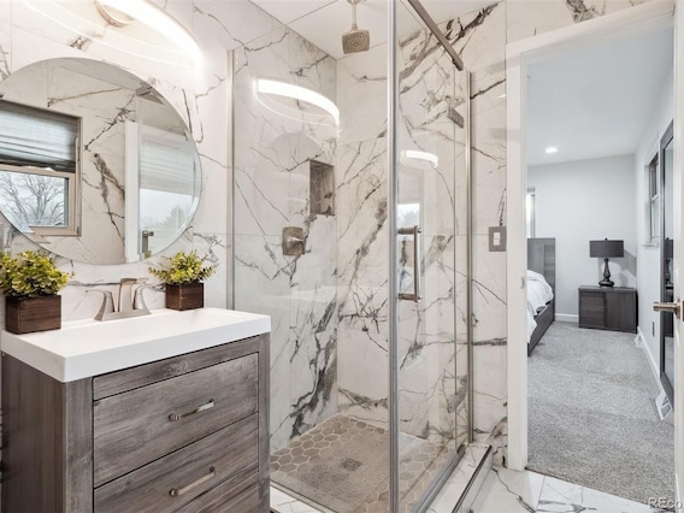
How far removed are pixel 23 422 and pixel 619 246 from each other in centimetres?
643

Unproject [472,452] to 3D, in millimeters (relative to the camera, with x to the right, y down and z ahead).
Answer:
(683, 1024, 2000)

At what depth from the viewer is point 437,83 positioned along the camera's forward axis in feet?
5.76

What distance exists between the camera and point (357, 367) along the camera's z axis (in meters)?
2.00

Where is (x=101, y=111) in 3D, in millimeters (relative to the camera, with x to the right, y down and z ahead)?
(-905, -547, 1434)

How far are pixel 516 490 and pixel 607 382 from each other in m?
2.09

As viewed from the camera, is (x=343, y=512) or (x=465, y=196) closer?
(x=343, y=512)

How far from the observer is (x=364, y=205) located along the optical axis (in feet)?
6.08

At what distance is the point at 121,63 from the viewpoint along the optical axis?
149 cm

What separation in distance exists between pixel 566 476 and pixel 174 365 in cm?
198

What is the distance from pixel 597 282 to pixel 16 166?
6742 mm

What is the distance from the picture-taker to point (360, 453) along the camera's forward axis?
1839 millimetres

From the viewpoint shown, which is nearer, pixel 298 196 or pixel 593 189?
pixel 298 196

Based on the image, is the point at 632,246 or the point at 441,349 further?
the point at 632,246

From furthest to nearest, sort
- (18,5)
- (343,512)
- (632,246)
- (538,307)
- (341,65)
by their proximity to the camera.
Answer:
(632,246) > (538,307) > (341,65) > (343,512) > (18,5)

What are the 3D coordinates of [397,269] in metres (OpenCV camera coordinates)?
(0.21, 0.05, 1.42)

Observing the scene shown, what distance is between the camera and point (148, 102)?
1.58 meters

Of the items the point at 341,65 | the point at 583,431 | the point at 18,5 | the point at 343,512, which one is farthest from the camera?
the point at 583,431

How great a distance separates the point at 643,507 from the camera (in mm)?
1689

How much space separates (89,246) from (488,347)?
1918 millimetres

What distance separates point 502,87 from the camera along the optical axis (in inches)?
79.2

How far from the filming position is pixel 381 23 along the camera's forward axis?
1761 mm

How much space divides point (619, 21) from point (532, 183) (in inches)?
194
